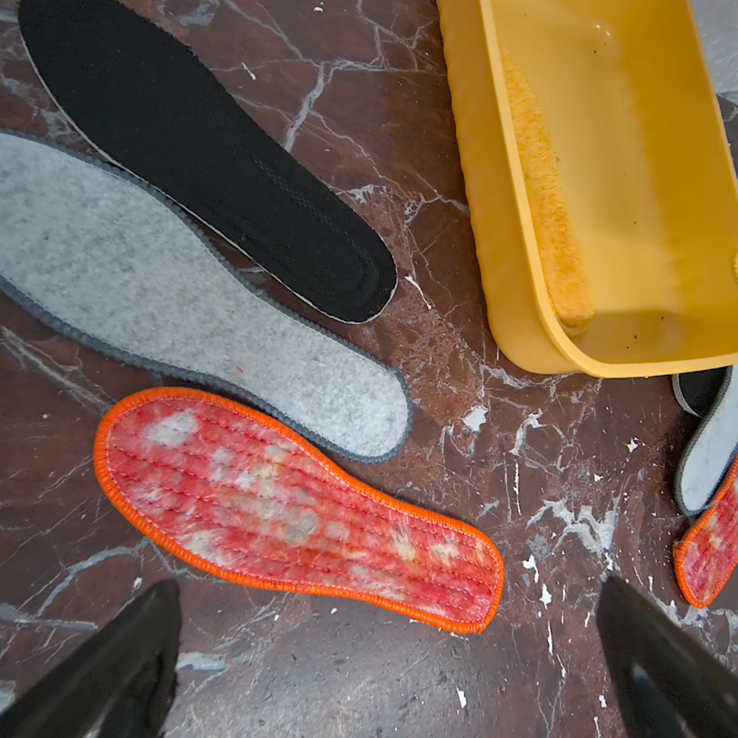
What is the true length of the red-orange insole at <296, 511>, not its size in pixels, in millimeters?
239mm
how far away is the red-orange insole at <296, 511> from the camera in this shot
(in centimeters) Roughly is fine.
22cm
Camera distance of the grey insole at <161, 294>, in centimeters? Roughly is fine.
21cm
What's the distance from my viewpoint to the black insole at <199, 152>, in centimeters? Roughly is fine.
23cm
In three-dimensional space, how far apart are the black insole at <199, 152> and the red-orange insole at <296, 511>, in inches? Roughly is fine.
8in
